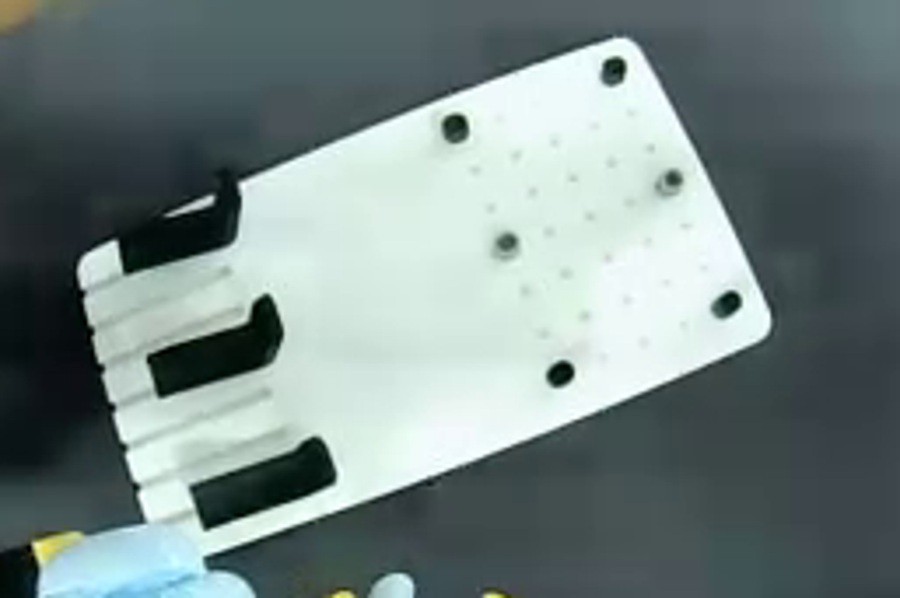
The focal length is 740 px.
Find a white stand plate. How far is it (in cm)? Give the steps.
Pixel: (502, 260)
Edge pixels: (345, 141), (475, 459)
Size in the image = √((475 - 345)² + (459 - 141)²) = 344 px
Physical size ≈ 15.7 cm
Depth = focal length · physical size / size in the image = 740 · 15.7 / 344 = 33.8 cm
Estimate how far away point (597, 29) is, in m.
0.342
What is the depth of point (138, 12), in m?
0.371
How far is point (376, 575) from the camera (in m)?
0.312
